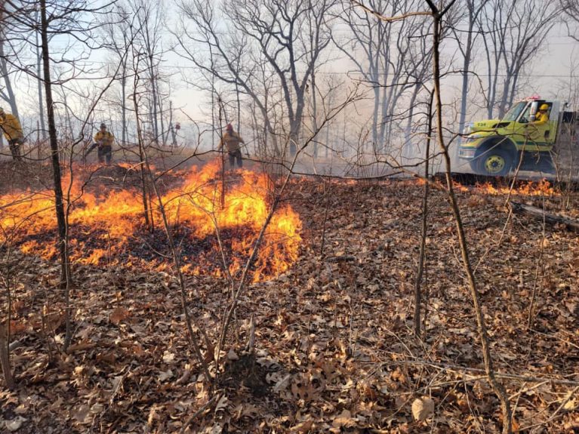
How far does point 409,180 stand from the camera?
1255 cm

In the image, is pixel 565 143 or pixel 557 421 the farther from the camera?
pixel 565 143

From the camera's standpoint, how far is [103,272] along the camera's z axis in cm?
619

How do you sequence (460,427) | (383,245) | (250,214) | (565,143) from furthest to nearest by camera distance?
(565,143) > (250,214) > (383,245) > (460,427)

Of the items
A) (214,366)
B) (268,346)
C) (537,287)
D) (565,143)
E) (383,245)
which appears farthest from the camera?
(565,143)

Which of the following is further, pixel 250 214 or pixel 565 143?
pixel 565 143

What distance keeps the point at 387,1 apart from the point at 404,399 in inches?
1166

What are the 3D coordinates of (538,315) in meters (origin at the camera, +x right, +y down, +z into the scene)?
(3.51, 1.39, 4.56)

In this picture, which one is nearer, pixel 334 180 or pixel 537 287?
pixel 537 287

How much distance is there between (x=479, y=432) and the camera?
2.69 meters

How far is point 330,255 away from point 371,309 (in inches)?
80.2

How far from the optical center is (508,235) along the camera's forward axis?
6.89 m

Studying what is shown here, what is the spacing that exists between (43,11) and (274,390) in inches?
208

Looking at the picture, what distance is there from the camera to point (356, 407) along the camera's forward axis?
122 inches

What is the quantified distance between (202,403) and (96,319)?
7.39 feet

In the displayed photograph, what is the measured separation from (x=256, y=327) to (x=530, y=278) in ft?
15.3

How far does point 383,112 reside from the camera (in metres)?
31.6

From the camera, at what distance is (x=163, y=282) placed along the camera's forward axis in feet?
19.2

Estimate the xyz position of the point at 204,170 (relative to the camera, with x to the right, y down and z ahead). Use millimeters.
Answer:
(-4097, -2268, 15664)

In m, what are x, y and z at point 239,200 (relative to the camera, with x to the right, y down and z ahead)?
(-1.48, -0.49, 9.59)

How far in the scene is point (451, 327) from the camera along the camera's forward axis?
446 centimetres

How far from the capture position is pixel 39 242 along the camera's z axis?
7.58 m

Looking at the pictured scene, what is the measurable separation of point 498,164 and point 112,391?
14.3 m
